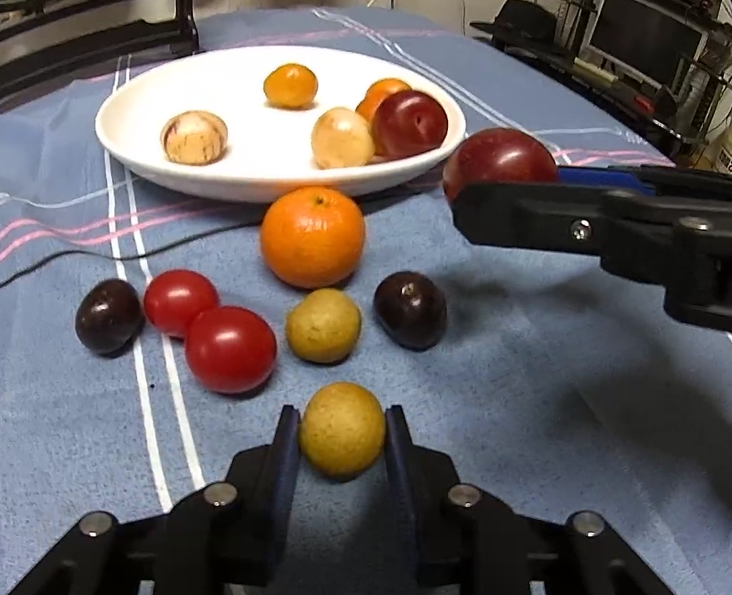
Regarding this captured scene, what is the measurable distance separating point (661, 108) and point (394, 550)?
1155 millimetres

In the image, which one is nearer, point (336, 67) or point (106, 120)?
point (106, 120)

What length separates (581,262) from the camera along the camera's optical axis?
0.219 m

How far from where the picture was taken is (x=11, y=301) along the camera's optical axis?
0.492 ft

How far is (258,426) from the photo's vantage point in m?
0.136

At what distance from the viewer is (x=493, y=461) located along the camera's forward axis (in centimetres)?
13.6

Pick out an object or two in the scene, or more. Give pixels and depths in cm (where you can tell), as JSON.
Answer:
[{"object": "yellow-green round fruit", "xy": [342, 430], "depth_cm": 11.1}, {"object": "red plum", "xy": [411, 123], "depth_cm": 20.1}, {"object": "white plate", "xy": [138, 143]}]

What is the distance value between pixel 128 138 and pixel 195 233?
0.352 feet

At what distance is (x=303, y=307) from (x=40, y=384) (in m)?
0.116

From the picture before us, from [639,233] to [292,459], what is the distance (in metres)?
0.096

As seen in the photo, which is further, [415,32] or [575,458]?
[415,32]

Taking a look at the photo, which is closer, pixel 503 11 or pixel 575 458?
pixel 575 458

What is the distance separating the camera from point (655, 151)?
1.226 ft

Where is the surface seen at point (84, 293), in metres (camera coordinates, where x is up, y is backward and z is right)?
(0.003, -0.159, -0.128)

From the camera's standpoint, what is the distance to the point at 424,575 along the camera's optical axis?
0.063 m

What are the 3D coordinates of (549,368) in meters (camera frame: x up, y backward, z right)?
(-0.030, -0.167, 0.080)

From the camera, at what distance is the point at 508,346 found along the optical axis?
173 mm

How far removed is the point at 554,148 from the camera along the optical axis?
11.93 inches
